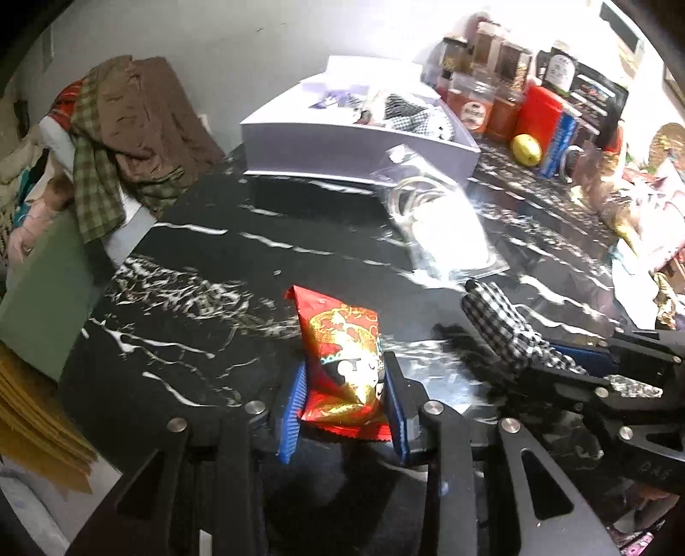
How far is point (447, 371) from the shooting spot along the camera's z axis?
13.6 cm

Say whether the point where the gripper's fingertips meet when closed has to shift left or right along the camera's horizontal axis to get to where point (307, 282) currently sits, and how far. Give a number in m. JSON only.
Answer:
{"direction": "left", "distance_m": 0.022}

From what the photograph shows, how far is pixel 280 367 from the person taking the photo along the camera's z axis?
133 mm

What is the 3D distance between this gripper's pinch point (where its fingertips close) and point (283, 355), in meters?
0.032

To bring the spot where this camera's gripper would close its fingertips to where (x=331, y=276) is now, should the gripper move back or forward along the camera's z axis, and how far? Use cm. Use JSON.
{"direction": "forward", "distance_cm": 4.0}

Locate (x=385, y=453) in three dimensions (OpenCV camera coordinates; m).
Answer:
(0.021, 0.081, 0.110)

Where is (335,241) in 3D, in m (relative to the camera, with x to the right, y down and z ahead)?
(-0.004, -0.035, 0.190)

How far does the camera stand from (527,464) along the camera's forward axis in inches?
1.91

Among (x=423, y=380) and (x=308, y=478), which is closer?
(x=308, y=478)

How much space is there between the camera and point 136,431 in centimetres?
9.9

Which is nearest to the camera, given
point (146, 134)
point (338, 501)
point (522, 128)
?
point (338, 501)

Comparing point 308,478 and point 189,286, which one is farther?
point 189,286

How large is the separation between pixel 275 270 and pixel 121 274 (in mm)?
139

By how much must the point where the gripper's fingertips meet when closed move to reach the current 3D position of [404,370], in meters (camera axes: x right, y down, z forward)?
(0.035, 0.010, 0.006)

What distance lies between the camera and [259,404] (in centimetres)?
7.8

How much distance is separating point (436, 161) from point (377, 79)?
1.029 ft

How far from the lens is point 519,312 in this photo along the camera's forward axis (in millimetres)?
162

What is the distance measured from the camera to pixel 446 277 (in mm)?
174

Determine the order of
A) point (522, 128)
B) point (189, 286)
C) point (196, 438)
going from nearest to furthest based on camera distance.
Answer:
point (196, 438), point (189, 286), point (522, 128)

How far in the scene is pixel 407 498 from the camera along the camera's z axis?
95mm

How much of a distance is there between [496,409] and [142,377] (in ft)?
0.696

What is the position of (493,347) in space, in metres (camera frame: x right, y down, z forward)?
(0.082, 0.031, 0.122)

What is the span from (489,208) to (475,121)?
23.8 cm

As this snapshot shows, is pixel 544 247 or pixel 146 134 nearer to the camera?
pixel 544 247

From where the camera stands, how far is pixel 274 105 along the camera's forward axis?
10.01 inches

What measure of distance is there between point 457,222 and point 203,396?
0.202 m

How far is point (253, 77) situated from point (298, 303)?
784 mm
